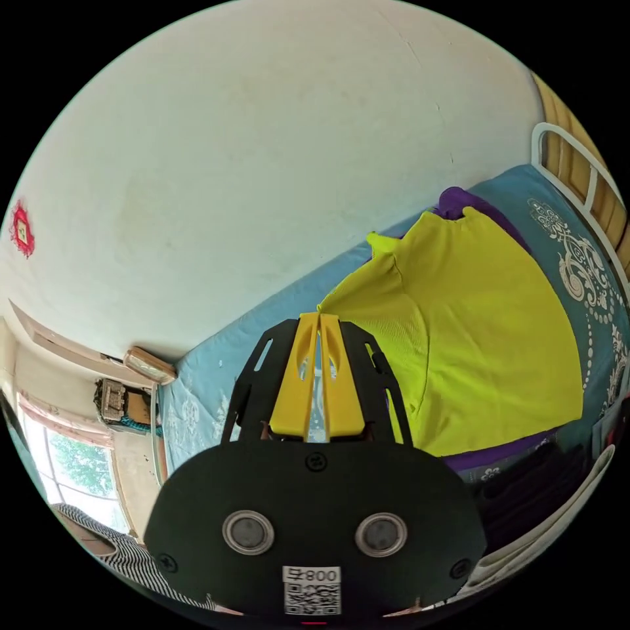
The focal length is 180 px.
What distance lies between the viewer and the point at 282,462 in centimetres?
4.3

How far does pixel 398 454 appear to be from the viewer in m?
0.04

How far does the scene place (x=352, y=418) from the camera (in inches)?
2.44

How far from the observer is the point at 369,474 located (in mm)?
40

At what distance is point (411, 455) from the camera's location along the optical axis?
4.4 centimetres

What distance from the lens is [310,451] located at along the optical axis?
1.84 inches

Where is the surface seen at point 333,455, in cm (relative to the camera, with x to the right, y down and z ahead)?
(0.6, 4.1, 4.6)

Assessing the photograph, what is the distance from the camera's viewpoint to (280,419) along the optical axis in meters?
0.06

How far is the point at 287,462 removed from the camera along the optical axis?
4.4 cm

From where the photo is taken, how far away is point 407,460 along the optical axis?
4.3 centimetres
